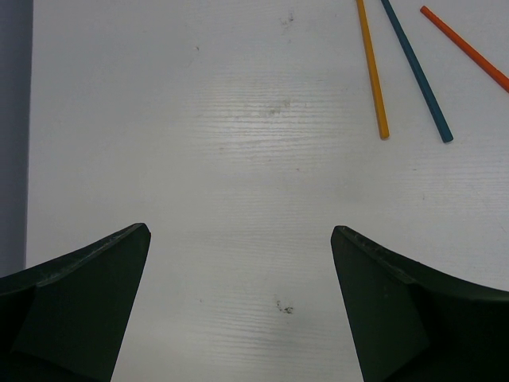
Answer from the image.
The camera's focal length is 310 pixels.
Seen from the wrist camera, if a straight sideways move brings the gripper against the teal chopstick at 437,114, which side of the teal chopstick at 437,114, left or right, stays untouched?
Right.
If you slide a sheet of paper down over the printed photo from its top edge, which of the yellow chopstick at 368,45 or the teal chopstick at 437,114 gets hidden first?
The yellow chopstick.
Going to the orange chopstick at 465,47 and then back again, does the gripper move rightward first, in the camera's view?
Yes.
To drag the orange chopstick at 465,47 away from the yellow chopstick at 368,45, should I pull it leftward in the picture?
No.
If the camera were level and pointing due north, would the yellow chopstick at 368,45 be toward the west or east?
East.
